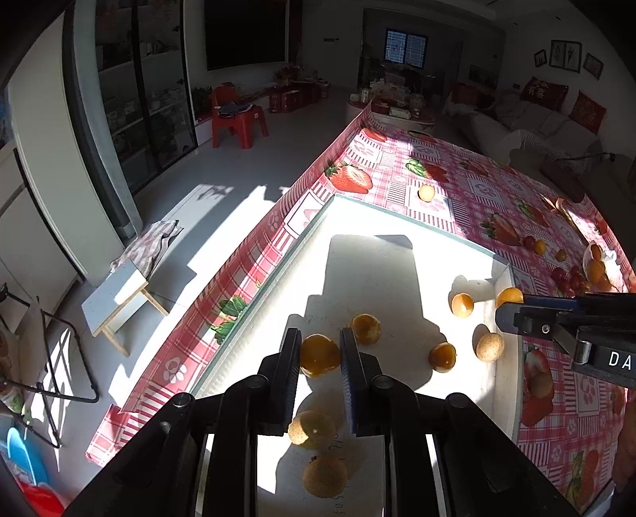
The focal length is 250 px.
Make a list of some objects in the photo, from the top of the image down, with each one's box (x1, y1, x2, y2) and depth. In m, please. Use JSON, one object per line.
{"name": "red plastic chair", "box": [211, 86, 268, 149], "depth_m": 1.586}
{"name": "white shallow tray", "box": [193, 195, 522, 517], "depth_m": 0.214}
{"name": "brown round fruit", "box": [475, 333, 504, 362], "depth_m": 0.155}
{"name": "brown round fruit", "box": [287, 410, 336, 450], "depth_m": 0.115}
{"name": "brown round fruit", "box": [302, 456, 348, 498], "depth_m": 0.097}

